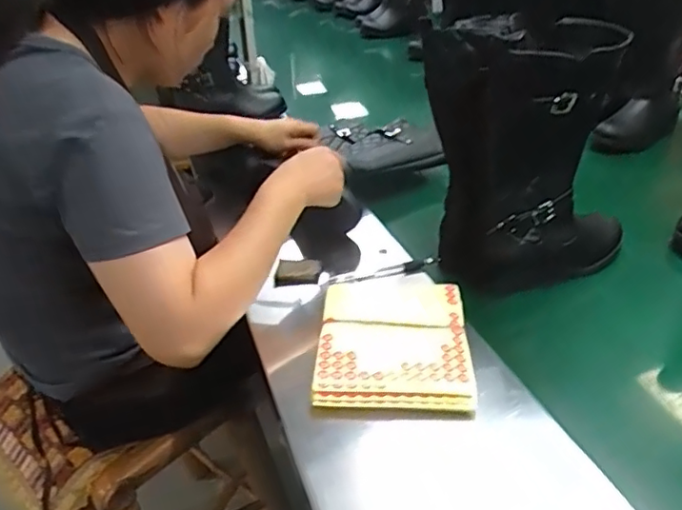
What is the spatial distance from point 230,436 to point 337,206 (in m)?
0.735

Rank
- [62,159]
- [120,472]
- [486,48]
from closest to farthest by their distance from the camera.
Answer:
[62,159] < [486,48] < [120,472]

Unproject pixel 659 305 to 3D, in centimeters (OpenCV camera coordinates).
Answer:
(41.8, 6.7, 76.7)

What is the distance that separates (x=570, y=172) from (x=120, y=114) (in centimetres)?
53.0

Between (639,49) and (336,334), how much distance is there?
894 mm

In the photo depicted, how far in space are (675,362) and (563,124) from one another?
35.4 cm

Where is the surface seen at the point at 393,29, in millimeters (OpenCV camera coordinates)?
(211, -903, 2332)

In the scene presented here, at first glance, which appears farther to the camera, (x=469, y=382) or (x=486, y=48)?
(x=486, y=48)

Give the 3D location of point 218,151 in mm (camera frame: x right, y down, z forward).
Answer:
(-216, -182, 1031)

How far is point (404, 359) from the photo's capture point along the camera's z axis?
2.018ft

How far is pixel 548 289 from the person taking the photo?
788 millimetres

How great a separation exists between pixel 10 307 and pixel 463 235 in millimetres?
561

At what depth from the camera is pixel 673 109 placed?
118.4 centimetres

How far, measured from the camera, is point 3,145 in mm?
569

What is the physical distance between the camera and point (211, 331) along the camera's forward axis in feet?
2.056

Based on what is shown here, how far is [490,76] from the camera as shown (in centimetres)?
67.3

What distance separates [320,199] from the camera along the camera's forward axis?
0.772 meters

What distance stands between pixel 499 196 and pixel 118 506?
0.674 metres

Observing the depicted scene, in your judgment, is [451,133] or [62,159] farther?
[451,133]

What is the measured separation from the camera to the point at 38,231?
0.587 meters

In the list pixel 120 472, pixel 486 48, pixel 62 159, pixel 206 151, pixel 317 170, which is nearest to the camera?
pixel 62 159

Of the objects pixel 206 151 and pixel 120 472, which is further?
pixel 206 151

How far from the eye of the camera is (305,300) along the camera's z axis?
902 mm
